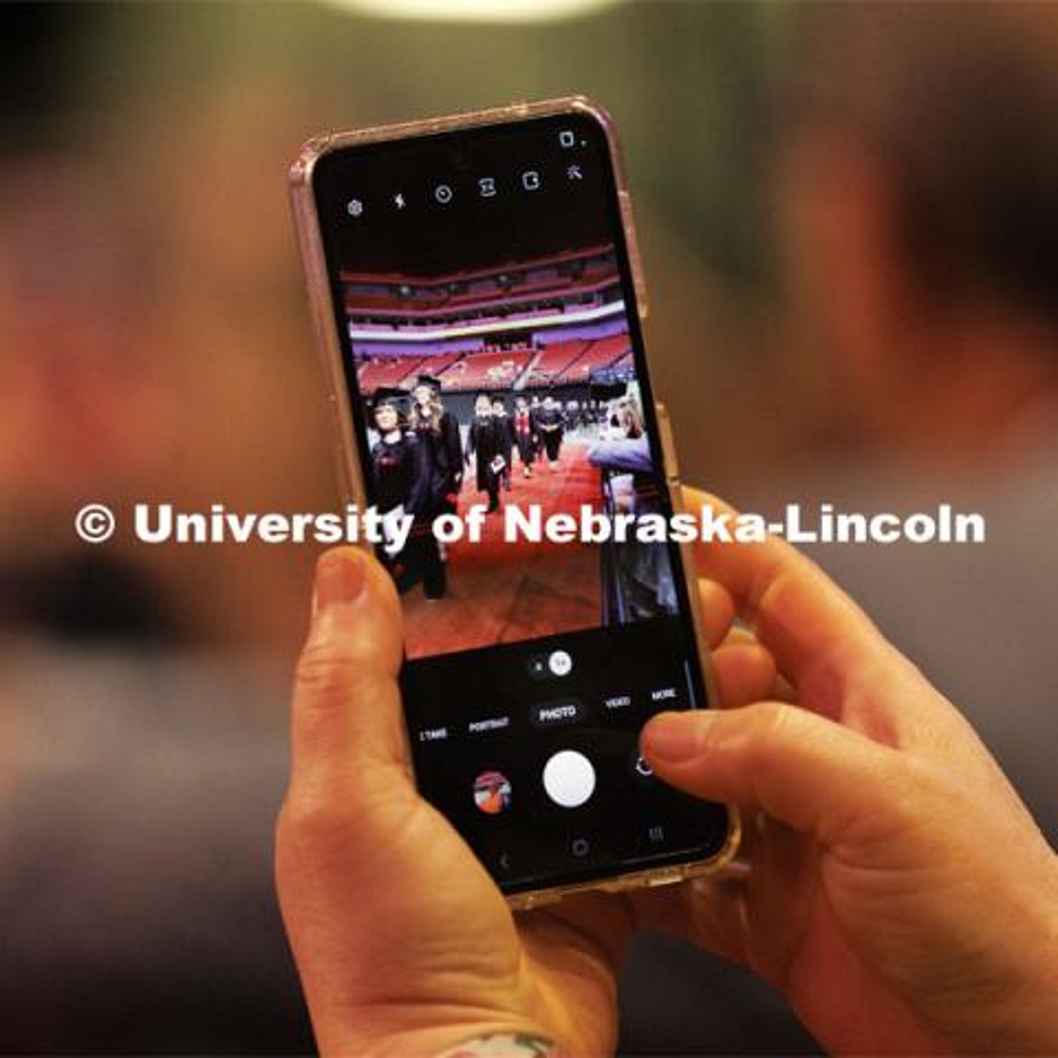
the smartphone width, estimated: 6.7 cm
the smartphone end-to-end length: 16.2 cm
